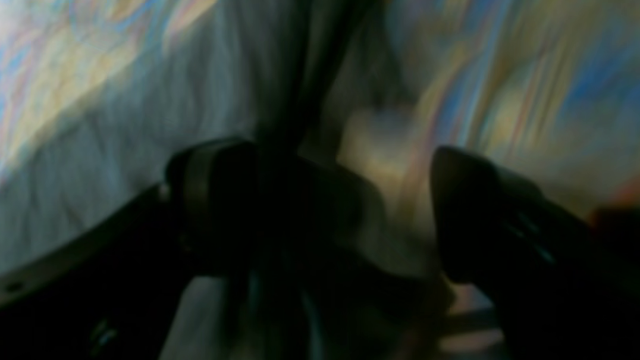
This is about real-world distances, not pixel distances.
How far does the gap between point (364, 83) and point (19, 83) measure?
23.6 cm

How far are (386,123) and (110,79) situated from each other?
0.16 meters

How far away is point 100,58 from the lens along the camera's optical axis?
0.20m

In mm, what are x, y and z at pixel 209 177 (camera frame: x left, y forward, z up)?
(26, 79, 1)

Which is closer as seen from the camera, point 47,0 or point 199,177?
point 199,177

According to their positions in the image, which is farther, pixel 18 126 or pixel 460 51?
pixel 18 126

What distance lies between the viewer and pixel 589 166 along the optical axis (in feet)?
0.34

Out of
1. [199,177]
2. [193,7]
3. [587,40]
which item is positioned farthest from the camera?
[193,7]

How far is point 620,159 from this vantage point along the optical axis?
0.10 meters

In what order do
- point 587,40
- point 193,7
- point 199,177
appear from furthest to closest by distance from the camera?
point 193,7, point 587,40, point 199,177

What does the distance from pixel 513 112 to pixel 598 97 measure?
0.03 meters

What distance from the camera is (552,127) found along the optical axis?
109 millimetres

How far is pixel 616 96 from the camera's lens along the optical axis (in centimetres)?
10.3

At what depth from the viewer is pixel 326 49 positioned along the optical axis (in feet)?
0.39

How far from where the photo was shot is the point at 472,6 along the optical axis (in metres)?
0.12

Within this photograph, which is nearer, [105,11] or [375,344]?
[375,344]

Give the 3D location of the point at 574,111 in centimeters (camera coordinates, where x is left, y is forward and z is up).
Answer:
(-8.8, 10.7, 2.4)

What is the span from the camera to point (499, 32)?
0.389ft

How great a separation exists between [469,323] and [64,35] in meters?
0.27

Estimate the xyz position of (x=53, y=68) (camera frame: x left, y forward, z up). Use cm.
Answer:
(16.5, 20.9, 7.0)

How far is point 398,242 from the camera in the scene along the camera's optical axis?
103 millimetres

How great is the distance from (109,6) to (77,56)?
0.04 m

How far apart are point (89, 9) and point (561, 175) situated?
0.870 feet
